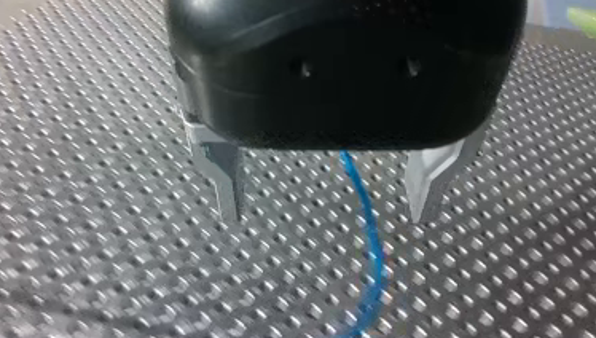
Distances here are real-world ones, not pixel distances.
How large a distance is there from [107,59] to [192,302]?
287mm

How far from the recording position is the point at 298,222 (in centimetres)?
32.6

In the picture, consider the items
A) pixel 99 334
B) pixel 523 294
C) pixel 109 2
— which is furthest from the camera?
pixel 109 2

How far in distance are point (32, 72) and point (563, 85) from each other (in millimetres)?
521

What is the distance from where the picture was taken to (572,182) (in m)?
0.39

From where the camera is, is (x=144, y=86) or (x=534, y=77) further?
(x=534, y=77)

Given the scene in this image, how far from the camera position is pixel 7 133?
366 millimetres

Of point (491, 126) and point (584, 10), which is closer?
point (491, 126)

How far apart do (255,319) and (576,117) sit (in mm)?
375

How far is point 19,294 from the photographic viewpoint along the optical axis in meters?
0.27

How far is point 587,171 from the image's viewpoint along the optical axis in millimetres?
405

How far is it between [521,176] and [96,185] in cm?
32.2

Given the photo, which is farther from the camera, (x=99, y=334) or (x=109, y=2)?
(x=109, y=2)

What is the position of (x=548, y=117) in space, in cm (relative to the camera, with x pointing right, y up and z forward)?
(23.6, 4.9, 46.3)

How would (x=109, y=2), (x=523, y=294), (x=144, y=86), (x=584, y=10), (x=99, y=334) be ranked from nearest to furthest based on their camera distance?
(x=99, y=334), (x=523, y=294), (x=144, y=86), (x=109, y=2), (x=584, y=10)

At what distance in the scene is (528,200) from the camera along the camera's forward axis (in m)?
0.37

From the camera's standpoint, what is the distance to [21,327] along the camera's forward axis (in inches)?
9.88

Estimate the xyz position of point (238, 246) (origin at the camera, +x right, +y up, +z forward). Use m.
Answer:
(-0.038, -0.049, 0.306)

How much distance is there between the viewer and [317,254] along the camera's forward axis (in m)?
0.31

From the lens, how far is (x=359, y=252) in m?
0.31

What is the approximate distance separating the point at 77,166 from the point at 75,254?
82mm

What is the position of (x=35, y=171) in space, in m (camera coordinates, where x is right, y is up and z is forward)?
(-0.186, -0.002, 0.341)

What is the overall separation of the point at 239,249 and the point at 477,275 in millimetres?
151
